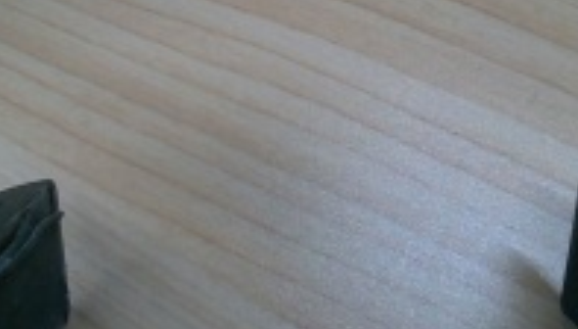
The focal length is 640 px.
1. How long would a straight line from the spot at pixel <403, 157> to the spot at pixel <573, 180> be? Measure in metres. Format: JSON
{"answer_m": 0.030}
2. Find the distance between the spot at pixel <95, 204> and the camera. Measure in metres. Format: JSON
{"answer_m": 0.109}
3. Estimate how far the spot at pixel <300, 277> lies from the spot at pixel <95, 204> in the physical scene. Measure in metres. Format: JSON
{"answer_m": 0.038}
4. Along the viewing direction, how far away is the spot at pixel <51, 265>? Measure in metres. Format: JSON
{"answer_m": 0.081}
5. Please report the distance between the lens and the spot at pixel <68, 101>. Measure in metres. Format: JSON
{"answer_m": 0.120}
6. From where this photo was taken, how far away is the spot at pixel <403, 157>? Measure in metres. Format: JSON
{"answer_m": 0.117}
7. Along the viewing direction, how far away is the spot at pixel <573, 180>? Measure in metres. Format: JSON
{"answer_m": 0.116}
